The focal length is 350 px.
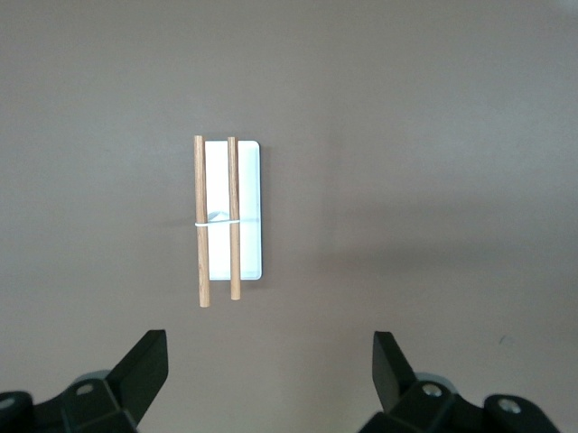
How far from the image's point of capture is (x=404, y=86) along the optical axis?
1.933ft

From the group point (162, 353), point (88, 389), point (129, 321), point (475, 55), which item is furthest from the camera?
point (129, 321)

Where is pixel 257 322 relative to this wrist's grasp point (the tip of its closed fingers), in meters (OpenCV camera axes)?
(-0.052, 0.124, 0.472)

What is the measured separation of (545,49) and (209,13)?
1.848 feet

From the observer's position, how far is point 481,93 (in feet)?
1.941

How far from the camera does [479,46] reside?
0.583 m

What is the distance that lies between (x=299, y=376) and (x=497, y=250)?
0.428 meters

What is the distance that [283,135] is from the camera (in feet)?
1.959

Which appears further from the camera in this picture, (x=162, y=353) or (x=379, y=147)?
(x=379, y=147)

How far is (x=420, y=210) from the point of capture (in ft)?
2.018

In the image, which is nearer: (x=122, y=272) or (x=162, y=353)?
(x=162, y=353)

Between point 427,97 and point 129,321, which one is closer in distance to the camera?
point 427,97

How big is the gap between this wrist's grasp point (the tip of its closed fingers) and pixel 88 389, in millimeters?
78

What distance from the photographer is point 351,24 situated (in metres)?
0.576

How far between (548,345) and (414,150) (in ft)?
1.467

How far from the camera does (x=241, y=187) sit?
23.22 inches

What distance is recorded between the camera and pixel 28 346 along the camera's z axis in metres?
0.637

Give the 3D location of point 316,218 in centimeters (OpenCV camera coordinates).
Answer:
(4.3, -0.3, 61.5)

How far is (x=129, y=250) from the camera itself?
0.618 meters

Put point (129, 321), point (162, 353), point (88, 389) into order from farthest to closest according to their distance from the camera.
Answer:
point (129, 321)
point (162, 353)
point (88, 389)

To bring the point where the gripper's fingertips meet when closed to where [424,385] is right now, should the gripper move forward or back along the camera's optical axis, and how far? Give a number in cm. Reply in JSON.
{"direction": "back", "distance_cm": 5.3}

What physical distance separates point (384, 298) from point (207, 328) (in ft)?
1.072

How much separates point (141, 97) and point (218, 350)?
0.466 meters

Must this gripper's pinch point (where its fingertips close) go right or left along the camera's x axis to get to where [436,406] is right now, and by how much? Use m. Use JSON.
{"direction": "right", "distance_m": 0.052}

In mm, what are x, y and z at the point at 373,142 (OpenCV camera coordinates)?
(140, -135, 600)

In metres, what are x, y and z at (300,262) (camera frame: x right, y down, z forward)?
(0.015, 0.076, 0.624)

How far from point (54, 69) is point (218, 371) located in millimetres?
596
